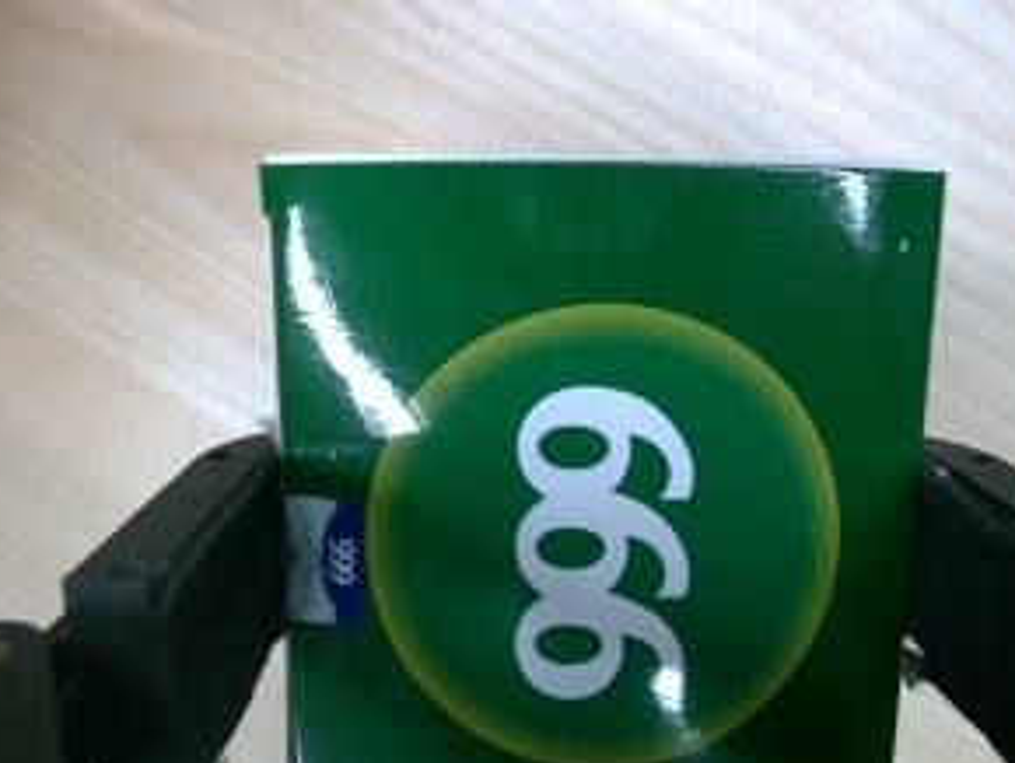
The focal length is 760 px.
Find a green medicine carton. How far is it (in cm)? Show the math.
Location: (603, 344)
Opposite edges: (288, 498), (911, 498)
Apparent size = 911 - 288 = 623 px
Real size ~ 7.1 cm
Depth = focal length * real size / apparent size = 760 * 7.1 / 623 = 8.7 cm
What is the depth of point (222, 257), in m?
0.187
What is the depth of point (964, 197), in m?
0.180
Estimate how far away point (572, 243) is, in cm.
8.3
